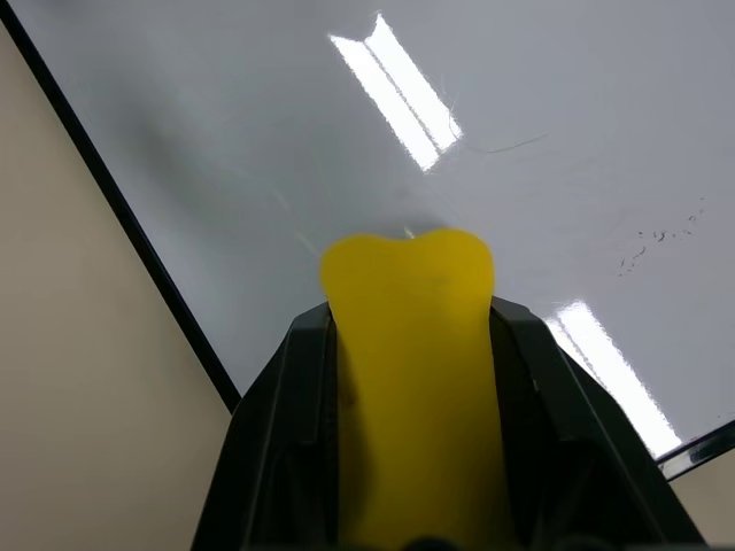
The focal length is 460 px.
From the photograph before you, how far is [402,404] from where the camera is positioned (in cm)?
7.8

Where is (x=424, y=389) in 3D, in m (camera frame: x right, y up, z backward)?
(0.011, -0.020, -0.079)

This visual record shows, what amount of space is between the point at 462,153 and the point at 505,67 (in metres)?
0.025

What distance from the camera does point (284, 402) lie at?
0.217 feet

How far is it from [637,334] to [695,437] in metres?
0.026

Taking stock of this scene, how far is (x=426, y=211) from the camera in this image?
0.116m

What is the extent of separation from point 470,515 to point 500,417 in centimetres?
1.7

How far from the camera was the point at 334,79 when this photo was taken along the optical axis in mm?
117

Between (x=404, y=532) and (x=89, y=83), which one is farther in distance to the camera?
(x=89, y=83)

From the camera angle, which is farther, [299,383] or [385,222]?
[385,222]

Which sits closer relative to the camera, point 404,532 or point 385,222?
point 404,532

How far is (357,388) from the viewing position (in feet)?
0.261

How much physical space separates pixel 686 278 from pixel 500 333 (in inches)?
2.45

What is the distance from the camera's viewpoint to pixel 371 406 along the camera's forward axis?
0.257ft

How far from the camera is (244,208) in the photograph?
0.382 ft

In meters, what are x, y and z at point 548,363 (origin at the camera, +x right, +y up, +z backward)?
(0.029, -0.014, -0.069)

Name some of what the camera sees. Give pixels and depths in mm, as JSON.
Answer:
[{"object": "eraser", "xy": [409, 346], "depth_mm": 82}]

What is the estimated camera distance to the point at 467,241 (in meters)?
0.094
